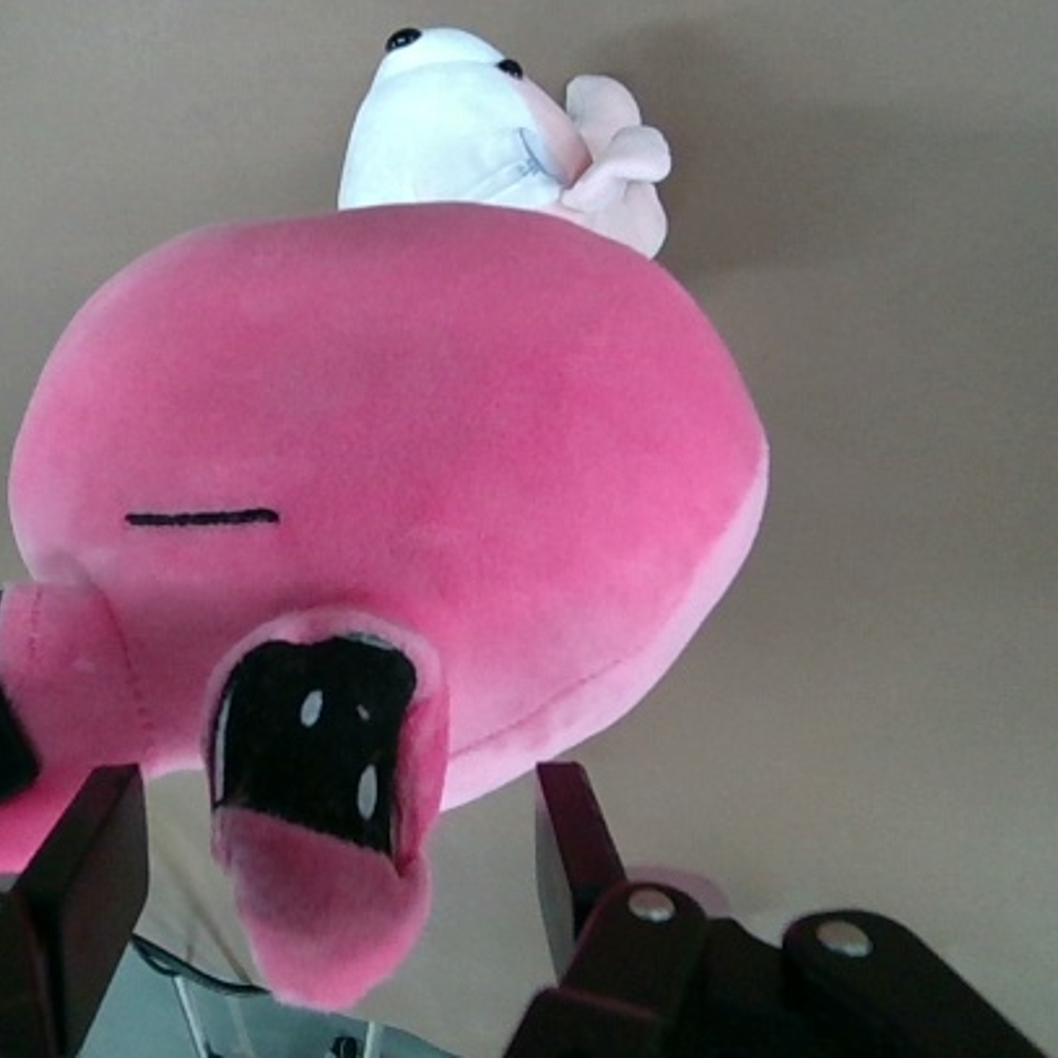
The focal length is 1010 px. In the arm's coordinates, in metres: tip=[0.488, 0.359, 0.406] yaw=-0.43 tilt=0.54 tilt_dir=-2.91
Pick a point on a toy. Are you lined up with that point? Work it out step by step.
Toy: pixel (388, 487)
Going straight down, the gripper lands at: (337, 804)
Offset right in the picture ≈ -0.009 m, after correcting for the viewing angle (in raw pixels, the point is right of the landing spot)
Offset up in the picture ≈ 0.037 m
Picture right, in the arm's axes = (cos(yaw), sin(yaw)) = (cos(-0.43), sin(-0.43)) = (0.909, -0.417)
Picture up, in the arm's axes = (-sin(yaw), cos(yaw)) = (0.417, 0.909)
Move = offset right * picture right + offset up * picture up = -0.009 * (0.909, -0.417) + 0.037 * (0.417, 0.909) = (0.007, 0.037) m
New position = tip + move = (0.488, 0.359) + (0.007, 0.037) = (0.495, 0.396) m
Length of the move = sqrt(0.007^2 + 0.037^2) = 0.038 m
Lined up (within 0.02 m)? 0.038 >= 0.02, so no
